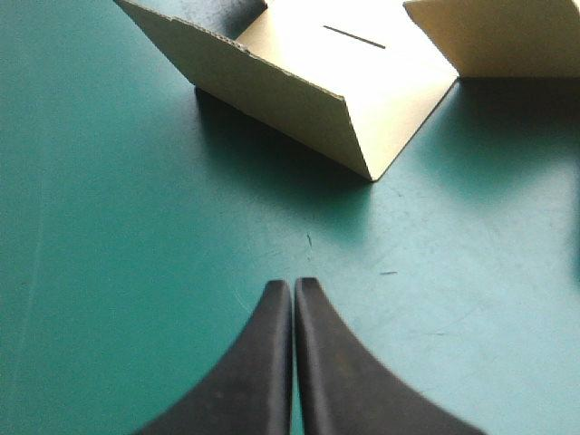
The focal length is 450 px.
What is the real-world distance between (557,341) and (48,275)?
0.302m

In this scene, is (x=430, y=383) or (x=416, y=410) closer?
(x=416, y=410)

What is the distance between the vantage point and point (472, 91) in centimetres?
30.3

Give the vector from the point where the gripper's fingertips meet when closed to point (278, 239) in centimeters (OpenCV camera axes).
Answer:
(-0.6, -0.4, 15.8)

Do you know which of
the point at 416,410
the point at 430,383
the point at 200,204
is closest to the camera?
the point at 416,410

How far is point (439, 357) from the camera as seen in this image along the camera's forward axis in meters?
0.228

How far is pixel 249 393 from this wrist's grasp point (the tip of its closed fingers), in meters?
0.052

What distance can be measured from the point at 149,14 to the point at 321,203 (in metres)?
0.154

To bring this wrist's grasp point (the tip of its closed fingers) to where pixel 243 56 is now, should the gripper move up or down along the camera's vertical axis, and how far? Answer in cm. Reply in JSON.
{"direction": "up", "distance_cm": 10.4}

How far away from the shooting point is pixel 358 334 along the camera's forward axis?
241 mm

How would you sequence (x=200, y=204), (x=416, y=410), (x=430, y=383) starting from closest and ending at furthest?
1. (x=416, y=410)
2. (x=430, y=383)
3. (x=200, y=204)

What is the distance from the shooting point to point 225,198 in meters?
0.302

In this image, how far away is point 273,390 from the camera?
6.9cm

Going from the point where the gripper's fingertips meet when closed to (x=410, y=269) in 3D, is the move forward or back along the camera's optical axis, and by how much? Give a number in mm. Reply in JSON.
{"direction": "forward", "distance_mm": 133}

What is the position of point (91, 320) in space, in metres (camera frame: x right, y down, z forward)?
(-0.120, 0.077, 0.278)

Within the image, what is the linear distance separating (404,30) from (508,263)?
0.191m

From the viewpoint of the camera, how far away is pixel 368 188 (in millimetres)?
283

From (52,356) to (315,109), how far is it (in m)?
0.214

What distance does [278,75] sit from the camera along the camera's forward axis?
0.745 ft

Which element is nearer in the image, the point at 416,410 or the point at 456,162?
the point at 416,410

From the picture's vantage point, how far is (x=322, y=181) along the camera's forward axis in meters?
0.293

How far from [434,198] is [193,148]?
17.2 centimetres

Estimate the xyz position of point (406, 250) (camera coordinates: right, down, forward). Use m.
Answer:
(0.069, 0.032, 0.258)

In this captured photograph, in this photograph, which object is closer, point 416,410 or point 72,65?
point 416,410

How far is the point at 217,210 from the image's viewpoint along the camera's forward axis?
298mm

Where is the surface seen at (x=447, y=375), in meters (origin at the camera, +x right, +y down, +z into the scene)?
(0.079, 0.089, 0.224)

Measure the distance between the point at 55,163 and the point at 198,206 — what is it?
132 mm
